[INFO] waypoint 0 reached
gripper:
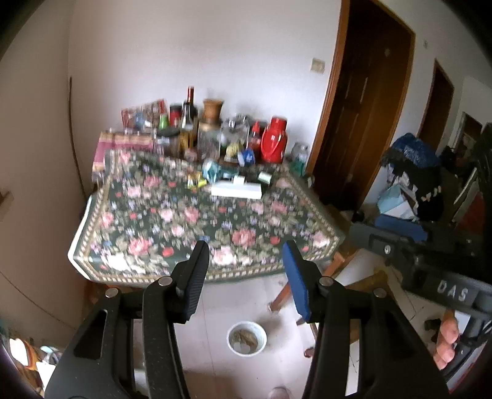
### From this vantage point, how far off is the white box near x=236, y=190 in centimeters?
58.5

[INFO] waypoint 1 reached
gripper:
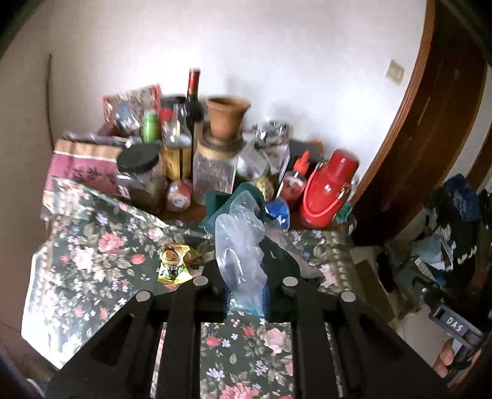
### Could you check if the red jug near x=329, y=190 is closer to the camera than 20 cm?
No.

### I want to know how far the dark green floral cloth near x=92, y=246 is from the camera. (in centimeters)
29.1

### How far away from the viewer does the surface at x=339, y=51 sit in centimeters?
41.8

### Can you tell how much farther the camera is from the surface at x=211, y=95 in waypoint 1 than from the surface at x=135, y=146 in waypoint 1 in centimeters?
21.0

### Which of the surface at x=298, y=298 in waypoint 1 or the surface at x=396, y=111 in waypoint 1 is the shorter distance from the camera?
surface at x=298, y=298 in waypoint 1

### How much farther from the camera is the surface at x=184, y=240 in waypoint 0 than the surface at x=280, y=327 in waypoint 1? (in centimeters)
15.6

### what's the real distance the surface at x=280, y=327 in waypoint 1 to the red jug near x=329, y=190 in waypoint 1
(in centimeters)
29.4

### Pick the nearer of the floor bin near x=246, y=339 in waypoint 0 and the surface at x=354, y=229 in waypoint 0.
surface at x=354, y=229 in waypoint 0

